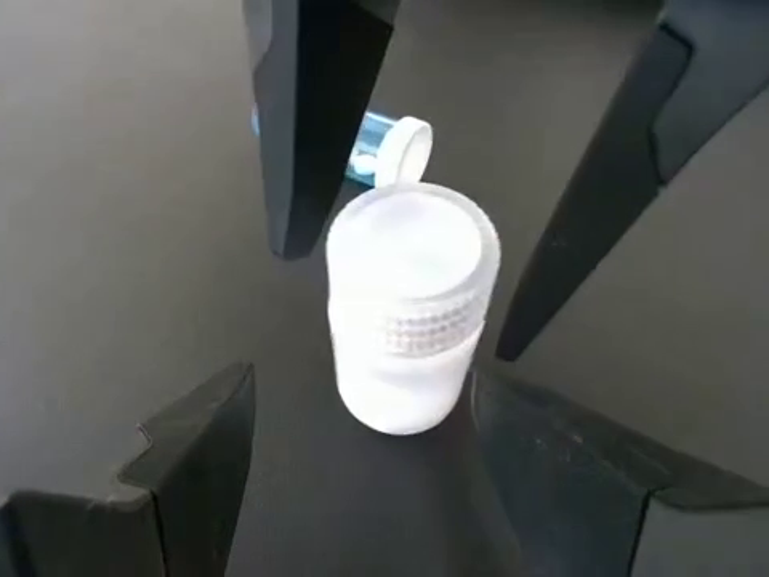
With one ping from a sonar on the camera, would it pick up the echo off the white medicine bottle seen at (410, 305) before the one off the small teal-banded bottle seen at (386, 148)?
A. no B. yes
B

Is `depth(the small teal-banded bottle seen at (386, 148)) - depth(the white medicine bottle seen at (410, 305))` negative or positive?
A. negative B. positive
B

